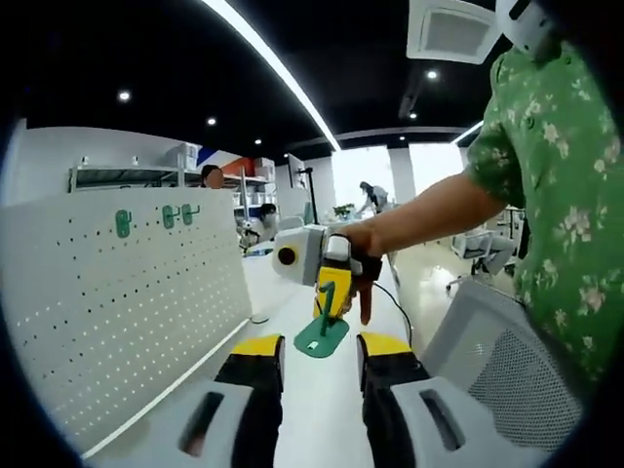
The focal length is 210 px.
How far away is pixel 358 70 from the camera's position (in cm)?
217.4

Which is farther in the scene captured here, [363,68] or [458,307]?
[363,68]

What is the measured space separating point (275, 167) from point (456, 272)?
202.69 inches

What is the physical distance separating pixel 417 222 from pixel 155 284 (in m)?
0.44

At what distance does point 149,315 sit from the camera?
0.25 m

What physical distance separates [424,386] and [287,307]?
598 millimetres

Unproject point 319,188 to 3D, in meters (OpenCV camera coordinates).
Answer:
(0.067, -1.435, 5.765)

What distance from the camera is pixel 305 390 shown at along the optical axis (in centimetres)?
27.9

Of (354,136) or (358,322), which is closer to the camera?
(358,322)

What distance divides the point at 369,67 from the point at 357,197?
12.196 feet

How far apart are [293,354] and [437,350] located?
28.1cm

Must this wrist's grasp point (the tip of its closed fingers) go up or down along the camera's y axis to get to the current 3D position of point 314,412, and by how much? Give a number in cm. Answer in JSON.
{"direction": "down", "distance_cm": 21.0}

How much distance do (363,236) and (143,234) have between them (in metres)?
0.36

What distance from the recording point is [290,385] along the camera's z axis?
291 millimetres

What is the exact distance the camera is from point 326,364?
0.34 meters

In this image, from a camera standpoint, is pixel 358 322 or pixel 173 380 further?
pixel 358 322

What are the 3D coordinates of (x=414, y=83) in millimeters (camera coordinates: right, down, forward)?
(1589, -2526, 2345)

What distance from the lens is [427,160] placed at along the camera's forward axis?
4.84 m

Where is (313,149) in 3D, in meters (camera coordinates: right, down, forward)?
(-0.100, -2.554, 5.514)

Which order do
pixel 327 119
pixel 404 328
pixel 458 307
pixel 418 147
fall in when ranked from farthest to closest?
pixel 418 147 → pixel 327 119 → pixel 404 328 → pixel 458 307

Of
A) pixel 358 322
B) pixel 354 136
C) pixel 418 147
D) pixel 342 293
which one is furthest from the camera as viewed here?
pixel 418 147

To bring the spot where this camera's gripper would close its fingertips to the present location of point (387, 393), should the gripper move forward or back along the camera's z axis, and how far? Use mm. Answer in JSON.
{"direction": "back", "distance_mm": 70}

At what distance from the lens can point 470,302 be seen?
22.6cm

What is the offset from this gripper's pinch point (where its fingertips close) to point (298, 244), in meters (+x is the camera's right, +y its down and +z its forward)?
(-0.020, -0.044, 0.130)

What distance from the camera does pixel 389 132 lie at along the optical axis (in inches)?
168.64

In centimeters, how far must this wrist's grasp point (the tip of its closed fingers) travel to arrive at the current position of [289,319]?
45.2

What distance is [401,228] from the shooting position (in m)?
0.28
